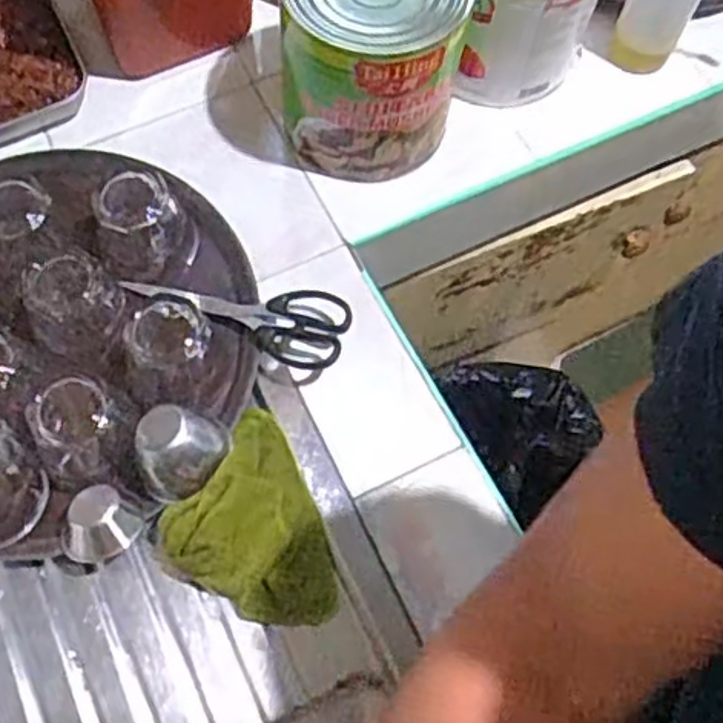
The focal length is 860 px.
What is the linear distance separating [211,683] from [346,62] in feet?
1.50

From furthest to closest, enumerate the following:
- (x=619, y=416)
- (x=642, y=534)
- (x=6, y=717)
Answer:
1. (x=619, y=416)
2. (x=6, y=717)
3. (x=642, y=534)

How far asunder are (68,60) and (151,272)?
0.25 meters

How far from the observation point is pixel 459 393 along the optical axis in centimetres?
126.1

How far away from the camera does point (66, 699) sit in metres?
0.62

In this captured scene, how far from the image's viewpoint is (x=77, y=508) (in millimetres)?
617

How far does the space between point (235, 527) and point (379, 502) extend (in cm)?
11.2

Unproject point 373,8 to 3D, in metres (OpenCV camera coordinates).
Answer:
(0.009, -0.270, 0.633)

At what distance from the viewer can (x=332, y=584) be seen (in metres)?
0.65

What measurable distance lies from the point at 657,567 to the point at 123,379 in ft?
1.48

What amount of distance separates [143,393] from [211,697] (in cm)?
23.2

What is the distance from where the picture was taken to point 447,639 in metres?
0.41

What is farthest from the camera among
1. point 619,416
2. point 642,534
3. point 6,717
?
point 619,416

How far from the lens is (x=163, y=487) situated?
632mm

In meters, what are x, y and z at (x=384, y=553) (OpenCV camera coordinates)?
(0.016, 0.141, 0.659)

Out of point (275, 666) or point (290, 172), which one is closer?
point (275, 666)

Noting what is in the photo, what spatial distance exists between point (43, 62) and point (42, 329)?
0.27 metres

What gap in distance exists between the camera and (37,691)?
2.043 feet

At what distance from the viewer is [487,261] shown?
37.58 inches

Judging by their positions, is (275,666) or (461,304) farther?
(461,304)

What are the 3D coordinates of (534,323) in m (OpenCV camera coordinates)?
(0.252, -0.059, 1.278)

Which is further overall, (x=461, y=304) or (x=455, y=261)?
(x=461, y=304)

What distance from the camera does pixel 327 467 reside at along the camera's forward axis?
67.6cm
